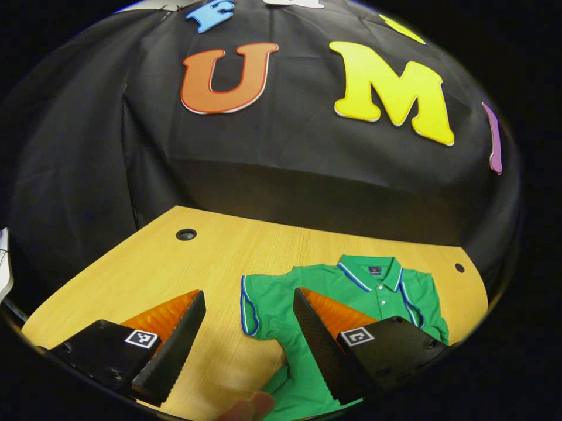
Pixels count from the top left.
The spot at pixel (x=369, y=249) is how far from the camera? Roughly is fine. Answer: approximately 0.44 m
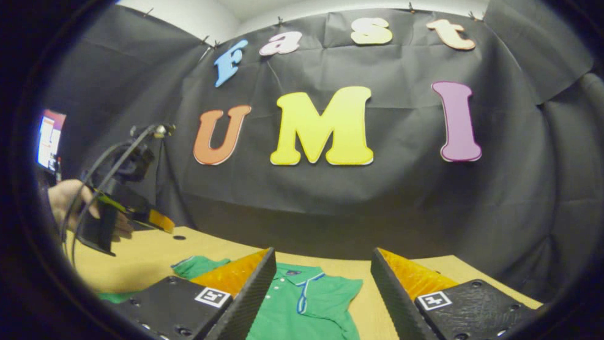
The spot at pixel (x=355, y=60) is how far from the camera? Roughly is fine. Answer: approximately 0.67 m
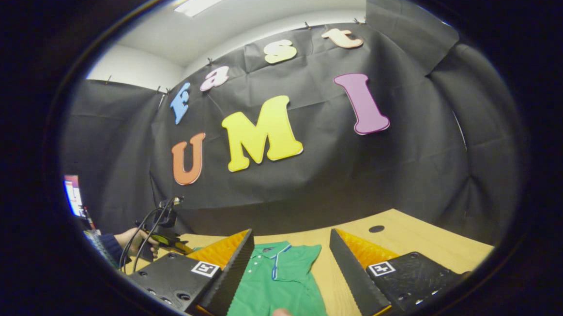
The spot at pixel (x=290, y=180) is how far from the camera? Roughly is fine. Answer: approximately 0.58 m
